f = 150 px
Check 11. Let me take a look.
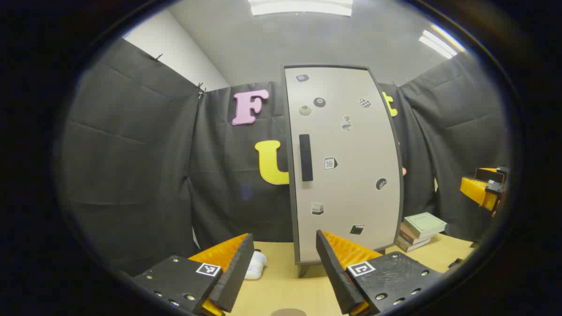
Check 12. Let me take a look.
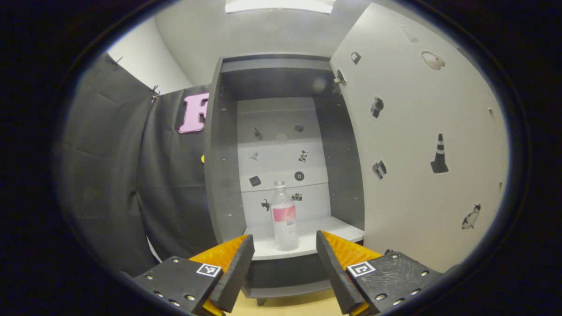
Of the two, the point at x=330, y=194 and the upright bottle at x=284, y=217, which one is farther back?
The point at x=330, y=194
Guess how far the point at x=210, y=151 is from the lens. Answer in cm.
29.5 cm
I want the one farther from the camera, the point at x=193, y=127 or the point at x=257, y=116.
The point at x=193, y=127
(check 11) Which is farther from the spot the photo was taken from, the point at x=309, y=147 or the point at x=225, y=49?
The point at x=225, y=49
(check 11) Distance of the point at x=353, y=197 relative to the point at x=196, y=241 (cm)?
121.5 cm
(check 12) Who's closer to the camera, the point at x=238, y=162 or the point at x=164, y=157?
The point at x=238, y=162
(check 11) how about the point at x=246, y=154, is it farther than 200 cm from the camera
No
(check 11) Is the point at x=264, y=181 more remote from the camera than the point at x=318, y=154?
Yes
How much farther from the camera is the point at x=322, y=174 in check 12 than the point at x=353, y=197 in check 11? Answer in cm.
19.7 cm
